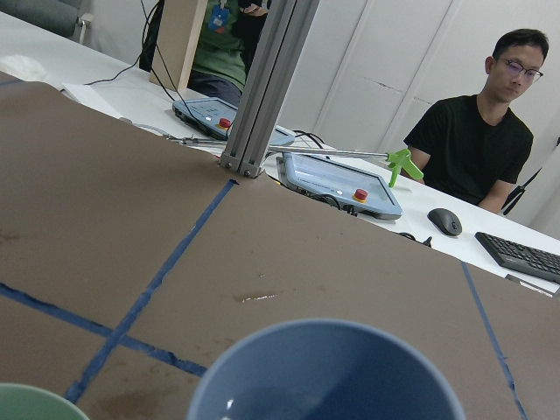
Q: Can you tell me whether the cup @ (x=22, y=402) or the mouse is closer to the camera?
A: The cup
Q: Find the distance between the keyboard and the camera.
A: 102.4 cm
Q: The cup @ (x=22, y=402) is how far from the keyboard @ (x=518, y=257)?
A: 109.5 cm
